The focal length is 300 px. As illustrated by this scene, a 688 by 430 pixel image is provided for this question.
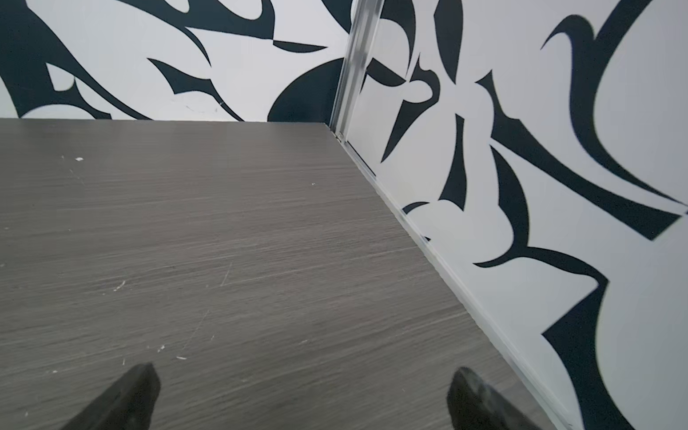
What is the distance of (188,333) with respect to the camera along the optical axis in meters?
0.234

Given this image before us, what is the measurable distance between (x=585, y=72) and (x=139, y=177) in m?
0.479

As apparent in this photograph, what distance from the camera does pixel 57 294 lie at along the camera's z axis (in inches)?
8.99

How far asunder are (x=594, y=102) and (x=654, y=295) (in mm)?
150

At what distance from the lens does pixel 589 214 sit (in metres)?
0.285

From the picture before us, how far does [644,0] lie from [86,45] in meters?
0.620

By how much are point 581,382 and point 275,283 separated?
30.0 centimetres

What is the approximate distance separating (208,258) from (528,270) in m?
0.333

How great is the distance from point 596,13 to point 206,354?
40.8cm

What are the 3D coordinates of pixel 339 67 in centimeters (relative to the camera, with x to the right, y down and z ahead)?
(-1.1, -26.7, 57.6)

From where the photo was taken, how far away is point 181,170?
38.4 cm

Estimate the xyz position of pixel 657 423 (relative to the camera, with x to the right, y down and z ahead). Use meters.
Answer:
(0.244, 0.152, 0.264)

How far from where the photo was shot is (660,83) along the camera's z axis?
239 millimetres

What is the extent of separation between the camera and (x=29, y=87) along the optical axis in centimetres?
39.1

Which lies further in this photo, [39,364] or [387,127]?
[387,127]

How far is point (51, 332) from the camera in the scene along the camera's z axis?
20.7cm

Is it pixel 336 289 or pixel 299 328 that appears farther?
pixel 336 289

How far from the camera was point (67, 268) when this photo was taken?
245 mm

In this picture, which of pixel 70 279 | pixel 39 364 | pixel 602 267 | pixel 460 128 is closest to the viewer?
pixel 39 364

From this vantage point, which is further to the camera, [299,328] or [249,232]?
[249,232]

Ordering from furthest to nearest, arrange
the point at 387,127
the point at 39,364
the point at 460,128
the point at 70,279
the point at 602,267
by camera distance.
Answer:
the point at 387,127
the point at 460,128
the point at 602,267
the point at 70,279
the point at 39,364

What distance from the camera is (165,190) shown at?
34.9 cm

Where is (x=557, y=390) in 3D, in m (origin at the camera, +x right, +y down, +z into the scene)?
(0.208, 0.161, 0.320)
